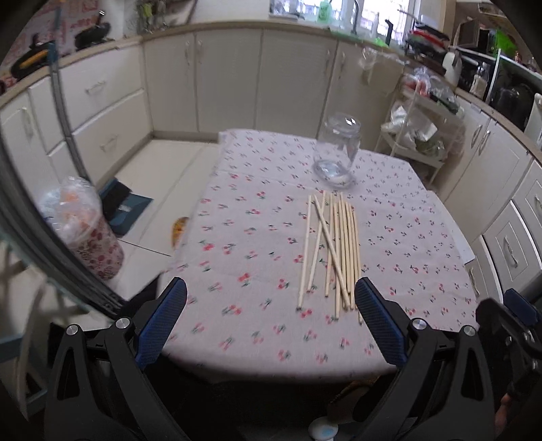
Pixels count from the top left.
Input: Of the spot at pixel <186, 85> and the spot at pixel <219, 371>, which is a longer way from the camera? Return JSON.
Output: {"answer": "spot at pixel <186, 85>"}
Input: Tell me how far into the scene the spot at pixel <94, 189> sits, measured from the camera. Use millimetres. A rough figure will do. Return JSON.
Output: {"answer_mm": 477}
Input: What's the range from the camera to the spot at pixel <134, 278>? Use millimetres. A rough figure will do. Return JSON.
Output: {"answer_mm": 646}
